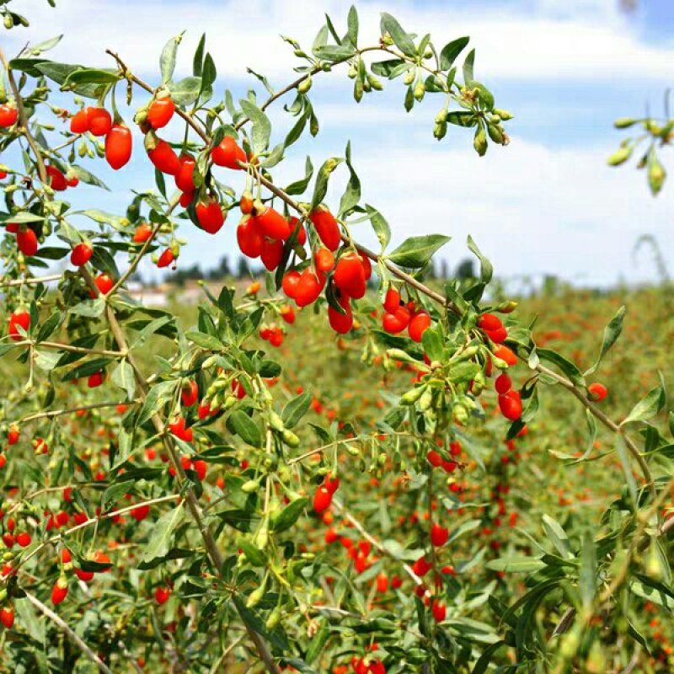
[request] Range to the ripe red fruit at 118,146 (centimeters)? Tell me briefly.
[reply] In camera coordinates, the ripe red fruit at 118,146 has a depth of 44.5 cm.
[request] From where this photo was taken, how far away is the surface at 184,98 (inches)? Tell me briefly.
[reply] Relative to the camera, the surface at 184,98 sits at a depth of 16.8 in.
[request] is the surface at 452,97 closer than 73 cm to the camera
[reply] yes
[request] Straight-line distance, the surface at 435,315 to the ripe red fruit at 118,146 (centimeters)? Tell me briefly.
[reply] The surface at 435,315 and the ripe red fruit at 118,146 are 14.2 cm apart.
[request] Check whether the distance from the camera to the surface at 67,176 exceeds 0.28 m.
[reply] yes
